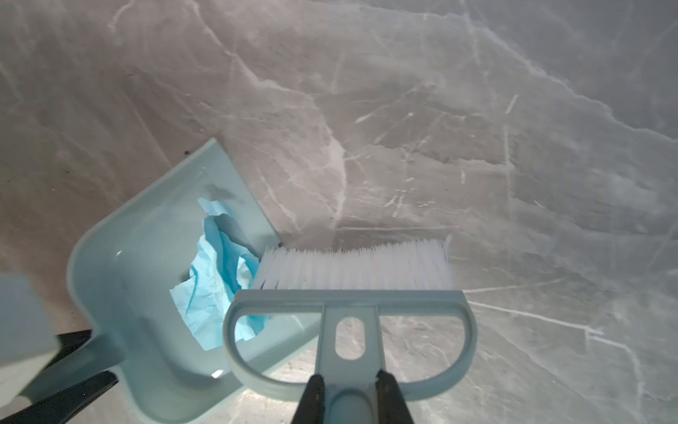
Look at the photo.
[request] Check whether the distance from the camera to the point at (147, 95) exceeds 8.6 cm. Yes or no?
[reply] Yes.
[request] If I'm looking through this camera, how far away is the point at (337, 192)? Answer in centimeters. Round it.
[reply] Maybe 18 cm.
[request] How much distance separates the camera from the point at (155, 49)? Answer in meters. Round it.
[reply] Looks like 0.21 m.
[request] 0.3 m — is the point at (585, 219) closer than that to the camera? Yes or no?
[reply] Yes.
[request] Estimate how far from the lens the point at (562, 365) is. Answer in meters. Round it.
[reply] 0.15 m or so.
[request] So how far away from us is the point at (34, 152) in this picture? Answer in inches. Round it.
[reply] 9 in or so.
